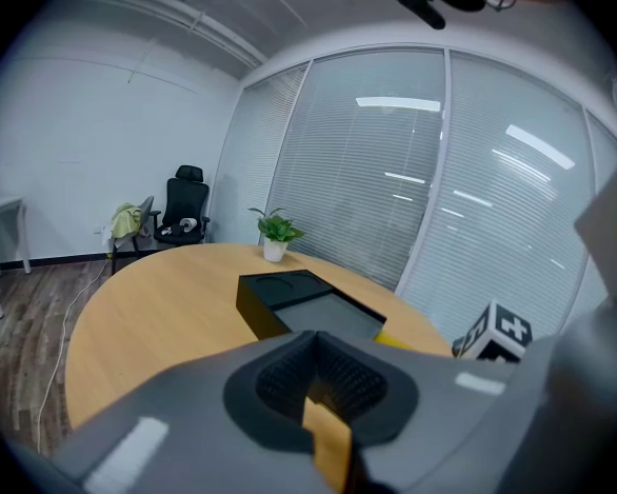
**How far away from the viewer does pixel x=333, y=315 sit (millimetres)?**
Estimated at 283 mm.

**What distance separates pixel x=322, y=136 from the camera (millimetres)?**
About 943 mm.

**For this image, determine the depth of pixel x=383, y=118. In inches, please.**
It's about 28.6 in away.

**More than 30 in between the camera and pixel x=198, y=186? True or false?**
true

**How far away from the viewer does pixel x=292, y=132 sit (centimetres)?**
I'd say 107.3 cm.

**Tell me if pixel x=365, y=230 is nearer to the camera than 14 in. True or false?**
false

